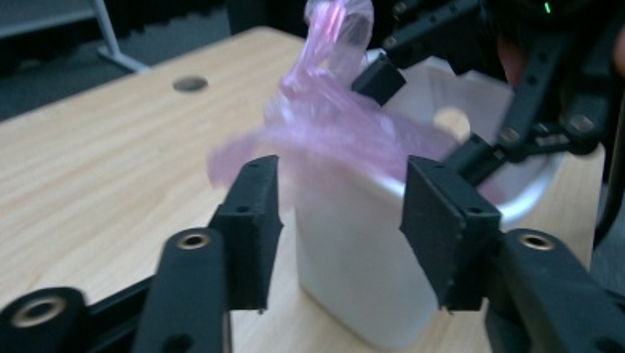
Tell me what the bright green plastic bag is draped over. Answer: The bag is pink, not green; it's draped over a white bin.
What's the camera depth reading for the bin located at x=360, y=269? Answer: 197 mm
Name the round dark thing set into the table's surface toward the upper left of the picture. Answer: A cable hole or grommet
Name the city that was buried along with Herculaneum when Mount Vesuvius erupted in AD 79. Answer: The Roman city of Pompeii was buried along with Herculaneum in that eruption.
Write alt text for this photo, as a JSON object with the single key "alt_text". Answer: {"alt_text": "Black robotic grippers handling a translucent pink plastic bag over a white bin on a light wooden table."}
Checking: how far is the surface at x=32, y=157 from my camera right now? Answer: 364 mm
